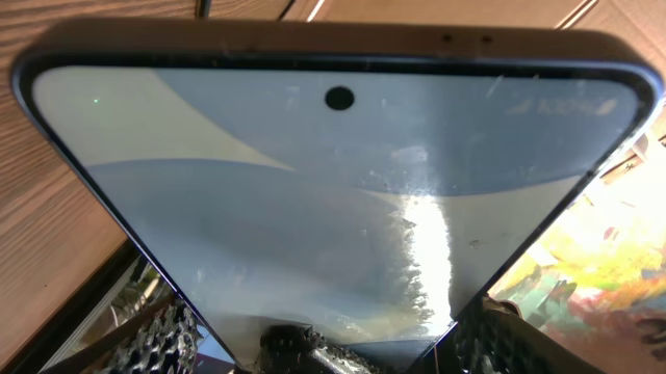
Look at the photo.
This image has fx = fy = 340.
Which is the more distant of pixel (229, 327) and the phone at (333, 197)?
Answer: Pixel (229, 327).
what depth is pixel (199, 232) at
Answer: 6.9 cm.
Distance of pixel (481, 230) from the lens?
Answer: 6.8 cm.
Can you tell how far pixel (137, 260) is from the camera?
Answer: 34.3 cm.
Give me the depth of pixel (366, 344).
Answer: 10.1 cm.
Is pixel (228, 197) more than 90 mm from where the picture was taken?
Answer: No.
